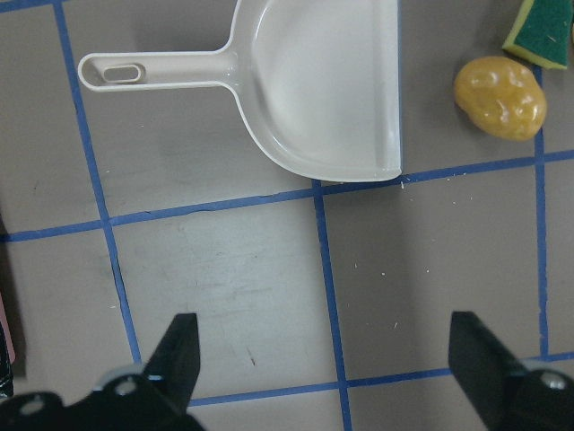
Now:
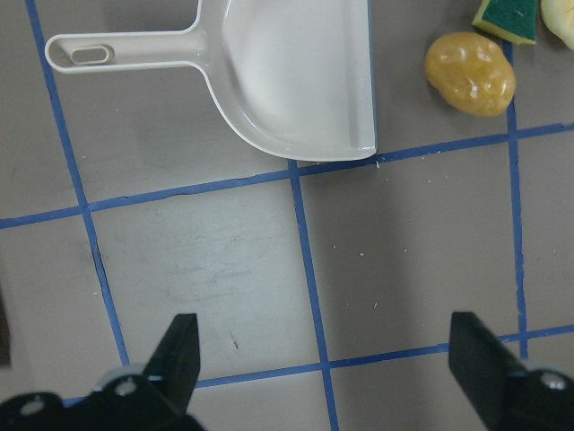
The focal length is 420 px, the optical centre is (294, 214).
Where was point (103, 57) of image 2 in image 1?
[135, 75]
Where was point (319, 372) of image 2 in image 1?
[336, 391]
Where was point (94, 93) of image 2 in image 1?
[120, 108]
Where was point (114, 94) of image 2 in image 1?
[140, 109]
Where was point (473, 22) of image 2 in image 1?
[503, 46]
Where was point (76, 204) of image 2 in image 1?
[98, 218]
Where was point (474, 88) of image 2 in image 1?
[505, 112]
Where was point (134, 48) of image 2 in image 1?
[166, 67]
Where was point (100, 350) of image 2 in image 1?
[117, 364]
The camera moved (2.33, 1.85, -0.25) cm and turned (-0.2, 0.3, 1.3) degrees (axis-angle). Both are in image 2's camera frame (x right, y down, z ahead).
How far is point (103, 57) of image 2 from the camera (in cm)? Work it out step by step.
Match in image 1: (135, 75)
Lens distortion: small
Without the rotation = (135, 75) rotated by (0.2, -0.3, -1.3) degrees = (129, 77)
Disparity in x = 129 - 103 = 26 px
Pixels from centre = 129 - 294 = -165 px
Depth = (focal length * move right - pixels from centre * move ahead) / disparity = (420 * 2.33 - (-165) * (-0.25)) / 26 = (978.6 - 41.25) / 26 = 937.35 / 26 = 36.1 cm
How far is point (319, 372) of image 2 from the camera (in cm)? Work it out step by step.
Match in image 1: (336, 391)
Lens distortion: small
Without the rotation = (336, 391) rotated by (0.2, -0.3, -1.3) degrees = (338, 388)
Disparity in x = 338 - 319 = 19 px
Pixels from centre = 338 - 294 = 44 px
Depth = (focal length * move right - pixels from centre * move ahead) / disparity = (420 * 2.33 - 44 * (-0.25)) / 19 = (978.6 - (-11)) / 19 = 989.6 / 19 = 52.1 cm
